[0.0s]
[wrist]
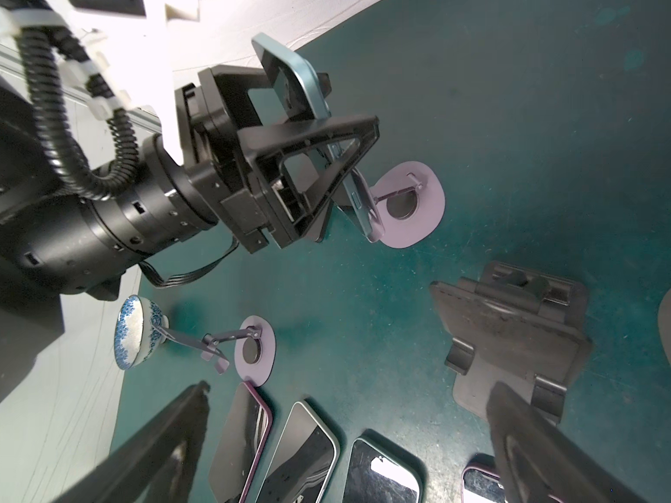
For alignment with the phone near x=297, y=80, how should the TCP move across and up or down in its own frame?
left 0.9 inches; up 3.4 inches
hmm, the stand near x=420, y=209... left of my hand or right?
right
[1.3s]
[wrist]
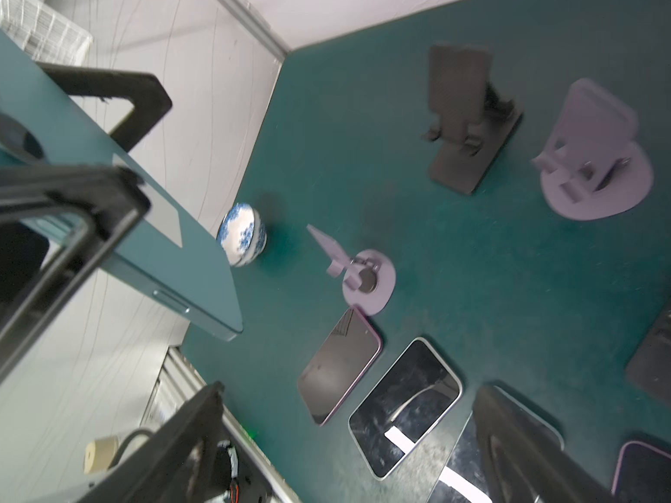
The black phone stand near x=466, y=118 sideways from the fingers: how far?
right 5.1 inches
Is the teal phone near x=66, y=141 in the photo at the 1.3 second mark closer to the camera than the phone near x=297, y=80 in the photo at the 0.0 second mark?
yes
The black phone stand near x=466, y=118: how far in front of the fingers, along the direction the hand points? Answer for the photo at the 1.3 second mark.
10.3 inches
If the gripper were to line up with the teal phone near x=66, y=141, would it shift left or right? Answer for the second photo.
left
